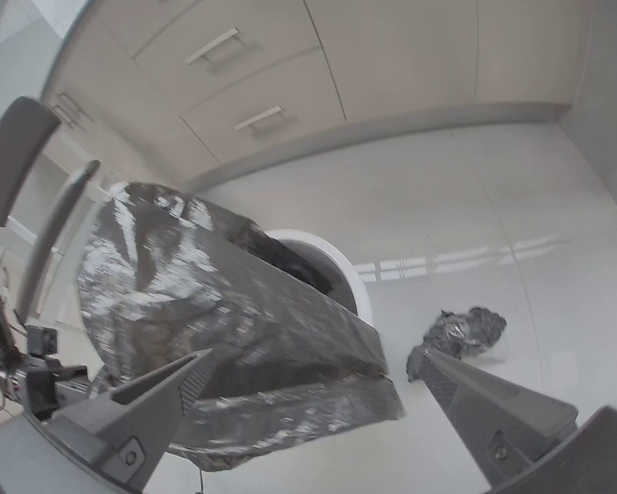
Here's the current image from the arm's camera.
### What's the camera's distance to pixel x=204, y=168 in millimetres? Answer in a sentence.
It's about 713mm away.

### What distance separates pixel x=442, y=313 from the camera in millimetres? Answer in a sentence.
Pixel x=442, y=313 sits about 333mm away.

### How much farther from the camera is pixel x=445, y=272 than pixel x=299, y=252 in millimetres? Tell me briefly.
Around 119mm, I think.

### Tell me the distance between pixel x=393, y=249 and pixel x=445, y=272. (Unit: millimetres) Answer in a sentence.
That's roughly 125mm.

### camera to pixel x=285, y=142 longer than camera to pixel x=485, y=358?
Yes

### how far away is pixel x=393, y=249 from the camera in this shot
(Unit: millimetres) Tell me briefly.
Estimated at 454mm.

